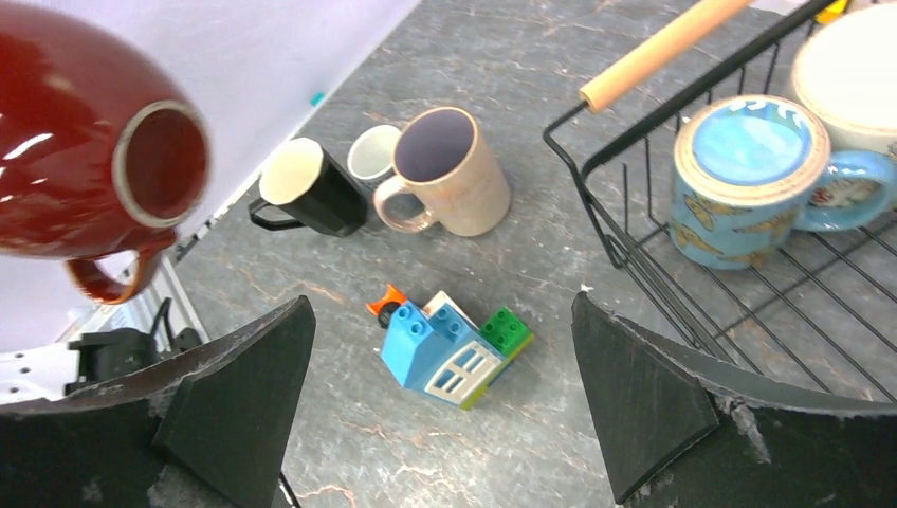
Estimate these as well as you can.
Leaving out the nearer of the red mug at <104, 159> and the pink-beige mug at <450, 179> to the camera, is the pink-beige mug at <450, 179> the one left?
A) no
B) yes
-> B
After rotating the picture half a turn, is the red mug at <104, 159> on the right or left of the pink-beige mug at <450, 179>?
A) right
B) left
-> A
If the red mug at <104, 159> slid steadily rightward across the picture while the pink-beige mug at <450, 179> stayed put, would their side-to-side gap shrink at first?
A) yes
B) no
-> A
